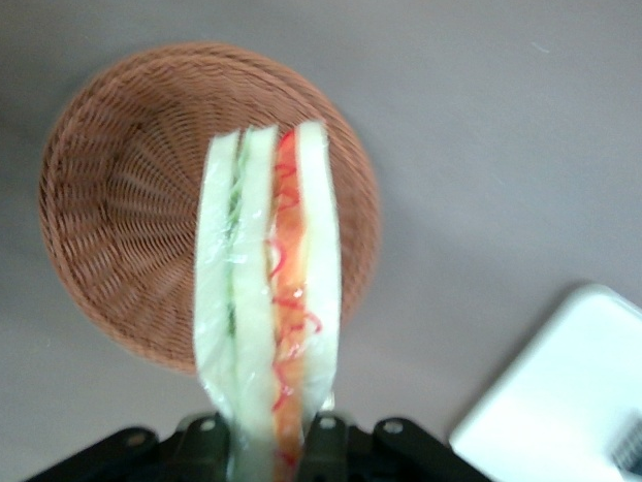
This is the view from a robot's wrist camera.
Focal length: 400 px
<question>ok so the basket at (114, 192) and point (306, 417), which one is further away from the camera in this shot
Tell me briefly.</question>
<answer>Looks like the basket at (114, 192).</answer>
